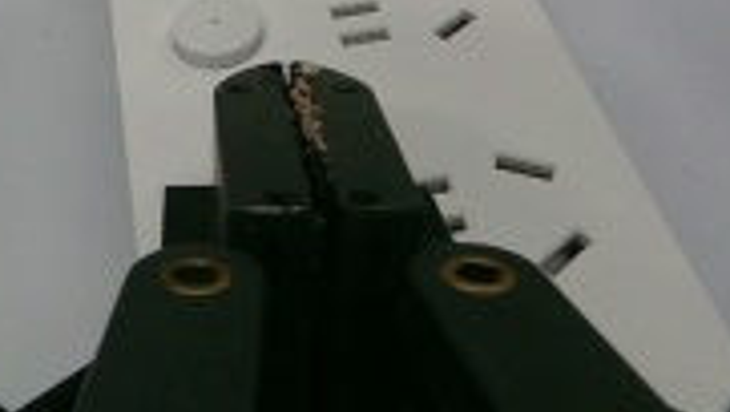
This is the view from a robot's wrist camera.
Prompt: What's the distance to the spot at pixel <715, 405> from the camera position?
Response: 9.3 centimetres.

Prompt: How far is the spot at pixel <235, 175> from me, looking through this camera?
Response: 8.3 centimetres.

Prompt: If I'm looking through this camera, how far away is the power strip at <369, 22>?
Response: 13.3 centimetres.

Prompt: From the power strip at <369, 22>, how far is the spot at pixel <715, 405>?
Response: 7.0 centimetres.

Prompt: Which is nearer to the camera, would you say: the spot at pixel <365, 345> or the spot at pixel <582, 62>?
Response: The spot at pixel <365, 345>.

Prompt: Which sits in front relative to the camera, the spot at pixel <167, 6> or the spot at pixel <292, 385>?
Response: The spot at pixel <292, 385>.

